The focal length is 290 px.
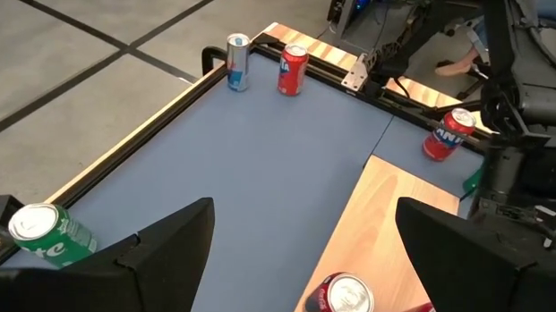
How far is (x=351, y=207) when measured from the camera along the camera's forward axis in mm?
543

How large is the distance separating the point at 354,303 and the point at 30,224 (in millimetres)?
414

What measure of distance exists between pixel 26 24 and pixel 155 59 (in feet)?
3.264

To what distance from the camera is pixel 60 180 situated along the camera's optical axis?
1.405m

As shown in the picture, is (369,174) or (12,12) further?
(12,12)

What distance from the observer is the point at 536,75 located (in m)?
0.324

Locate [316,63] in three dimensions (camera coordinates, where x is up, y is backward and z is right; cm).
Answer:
(27.9, -87.3, 11.6)

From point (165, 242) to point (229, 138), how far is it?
0.603 meters

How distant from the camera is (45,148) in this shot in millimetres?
1507

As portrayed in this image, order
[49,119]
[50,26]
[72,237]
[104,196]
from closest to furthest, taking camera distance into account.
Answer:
[72,237], [104,196], [49,119], [50,26]

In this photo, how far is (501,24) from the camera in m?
0.358

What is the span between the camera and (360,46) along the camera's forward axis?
89.35 inches

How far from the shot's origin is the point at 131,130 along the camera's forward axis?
5.509 ft

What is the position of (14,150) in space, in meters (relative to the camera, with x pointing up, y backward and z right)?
(0.028, -1.476, -1.346)

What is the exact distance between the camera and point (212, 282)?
0.469m

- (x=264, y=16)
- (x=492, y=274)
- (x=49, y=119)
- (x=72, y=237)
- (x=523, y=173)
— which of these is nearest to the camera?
(x=492, y=274)

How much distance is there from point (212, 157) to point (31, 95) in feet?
5.854

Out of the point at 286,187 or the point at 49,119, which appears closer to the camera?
the point at 286,187

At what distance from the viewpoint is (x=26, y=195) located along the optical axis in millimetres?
1328

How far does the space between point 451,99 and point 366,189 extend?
483 millimetres

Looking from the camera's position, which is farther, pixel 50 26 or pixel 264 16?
pixel 264 16

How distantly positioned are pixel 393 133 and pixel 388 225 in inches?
11.82

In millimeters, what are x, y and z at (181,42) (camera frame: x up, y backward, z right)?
(897, -2296, -762)
